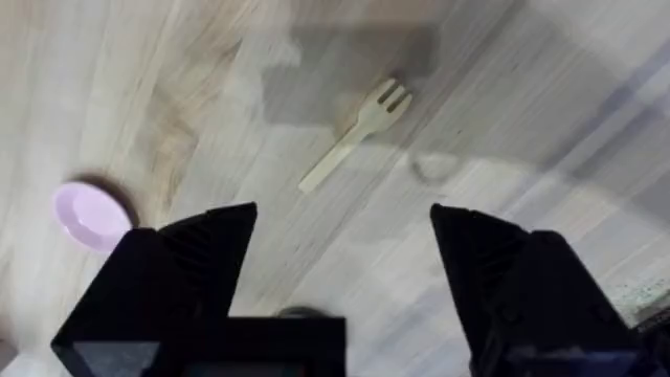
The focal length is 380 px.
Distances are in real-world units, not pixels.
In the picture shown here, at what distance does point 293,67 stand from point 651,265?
0.307 meters

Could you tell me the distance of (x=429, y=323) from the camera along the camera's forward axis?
36.2 cm

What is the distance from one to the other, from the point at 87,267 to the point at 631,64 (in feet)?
1.648

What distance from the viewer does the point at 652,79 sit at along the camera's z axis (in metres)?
0.230

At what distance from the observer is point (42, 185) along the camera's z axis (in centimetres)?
35.7

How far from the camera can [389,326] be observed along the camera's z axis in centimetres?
37.3

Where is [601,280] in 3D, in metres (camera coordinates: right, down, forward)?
(0.210, 0.078, 0.307)

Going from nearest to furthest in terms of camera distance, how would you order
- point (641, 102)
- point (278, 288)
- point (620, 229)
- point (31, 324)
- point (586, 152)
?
point (641, 102), point (586, 152), point (620, 229), point (278, 288), point (31, 324)

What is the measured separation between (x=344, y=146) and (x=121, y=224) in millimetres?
229

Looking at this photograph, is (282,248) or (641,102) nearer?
(641,102)

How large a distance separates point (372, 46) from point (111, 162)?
0.243 metres

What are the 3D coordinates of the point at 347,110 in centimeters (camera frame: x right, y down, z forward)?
(0.5, -5.1, 27.2)

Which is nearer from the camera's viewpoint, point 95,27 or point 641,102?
point 641,102

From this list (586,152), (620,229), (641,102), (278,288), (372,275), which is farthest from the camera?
(278,288)

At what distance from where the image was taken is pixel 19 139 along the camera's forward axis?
13.14 inches

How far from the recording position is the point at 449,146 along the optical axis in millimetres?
272

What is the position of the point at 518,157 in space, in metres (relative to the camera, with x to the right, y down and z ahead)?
(0.126, -0.018, 0.268)

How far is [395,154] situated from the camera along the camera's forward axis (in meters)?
0.282

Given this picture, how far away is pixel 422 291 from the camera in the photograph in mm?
344

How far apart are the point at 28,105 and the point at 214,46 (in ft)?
0.584

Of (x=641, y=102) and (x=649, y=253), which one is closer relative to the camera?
(x=641, y=102)

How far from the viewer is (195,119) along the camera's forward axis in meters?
0.296

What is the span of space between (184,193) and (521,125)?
10.71 inches
